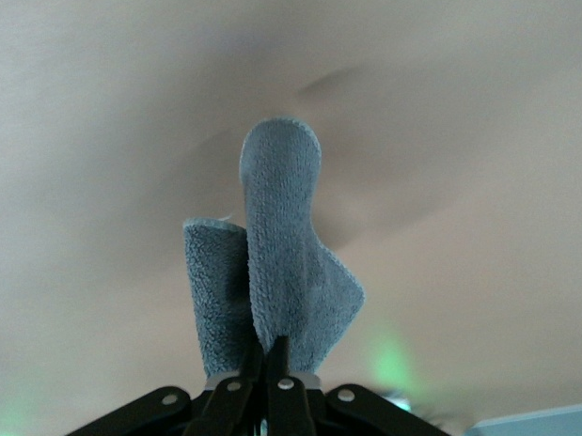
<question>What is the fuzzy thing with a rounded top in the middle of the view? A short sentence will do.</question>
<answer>It is a folded blue-grey cloth, like a small towel.</answer>
<question>Give me the depth of the point at (486,355). A rough figure will do.</question>
<answer>Approximately 529 mm.</answer>
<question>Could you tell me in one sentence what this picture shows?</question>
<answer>A black gripper holds a bunched-up blue-grey cloth in front of a plain pale surface with soft shadows and faint green glows.</answer>
<question>If you measured straight from the point at (386,80) to the towel at (277,266) with a ruler, what would you get? A rough figure will do.</question>
<answer>Approximately 162 mm.</answer>
<question>Does the camera see the point at (386,80) from a shorter distance than the towel at (277,266)?</question>
<answer>No.</answer>
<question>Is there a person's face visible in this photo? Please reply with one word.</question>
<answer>No</answer>
